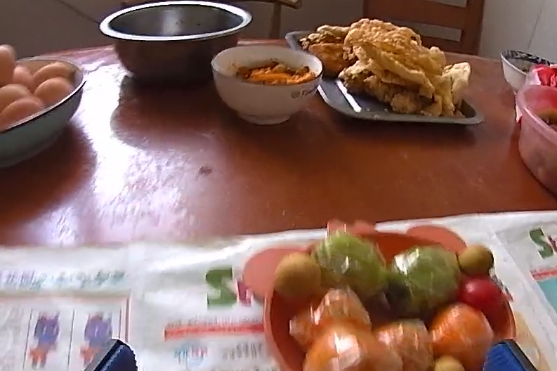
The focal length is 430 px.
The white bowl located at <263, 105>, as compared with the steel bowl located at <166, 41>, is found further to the right in the image.
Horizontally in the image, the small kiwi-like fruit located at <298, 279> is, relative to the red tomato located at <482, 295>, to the left.
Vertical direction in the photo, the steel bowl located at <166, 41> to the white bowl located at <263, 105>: down.
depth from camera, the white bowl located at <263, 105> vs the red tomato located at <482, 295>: farther
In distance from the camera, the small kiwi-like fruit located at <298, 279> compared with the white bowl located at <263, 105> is closer.
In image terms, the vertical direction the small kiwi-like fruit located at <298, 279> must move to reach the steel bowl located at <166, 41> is up.
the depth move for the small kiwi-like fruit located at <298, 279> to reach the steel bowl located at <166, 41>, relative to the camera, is farther
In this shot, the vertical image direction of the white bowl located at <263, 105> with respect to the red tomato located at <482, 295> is up.
